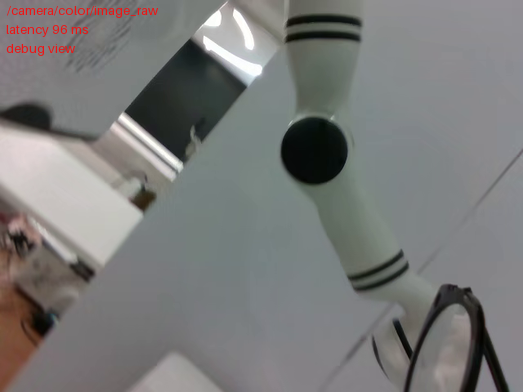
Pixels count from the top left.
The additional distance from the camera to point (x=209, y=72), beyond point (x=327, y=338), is 128.5 inches.
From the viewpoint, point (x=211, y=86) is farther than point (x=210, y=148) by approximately 128.4 inches.
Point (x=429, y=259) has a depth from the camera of 29.9 inches.
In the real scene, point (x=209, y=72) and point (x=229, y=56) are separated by 8.5 inches, point to point.
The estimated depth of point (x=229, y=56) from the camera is 155.8 inches.
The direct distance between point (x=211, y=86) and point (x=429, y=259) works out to 138.2 inches.
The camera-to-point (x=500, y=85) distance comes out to 29.0 inches.
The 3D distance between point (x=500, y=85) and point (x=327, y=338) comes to 18.3 inches.
